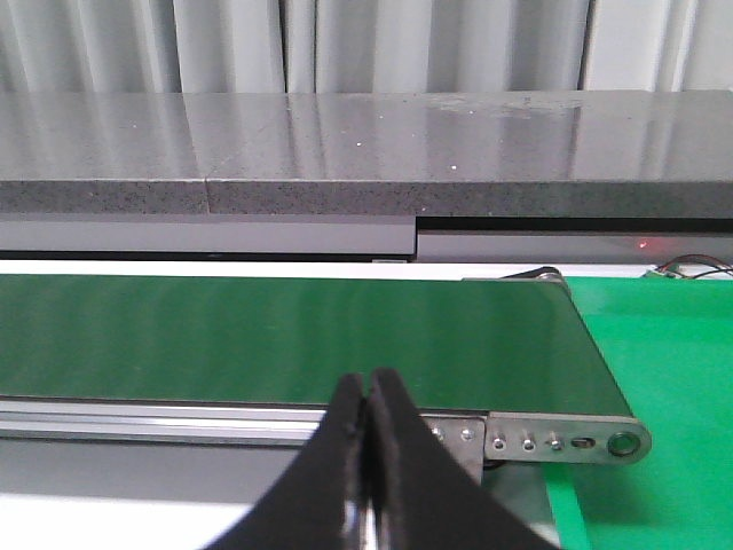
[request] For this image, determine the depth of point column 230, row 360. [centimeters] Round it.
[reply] 34
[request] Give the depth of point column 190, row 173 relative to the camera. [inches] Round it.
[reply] 24
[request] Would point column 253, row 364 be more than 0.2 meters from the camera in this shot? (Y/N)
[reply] Y.
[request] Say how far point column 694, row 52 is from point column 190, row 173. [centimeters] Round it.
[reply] 101
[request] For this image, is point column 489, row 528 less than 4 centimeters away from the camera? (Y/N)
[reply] N.
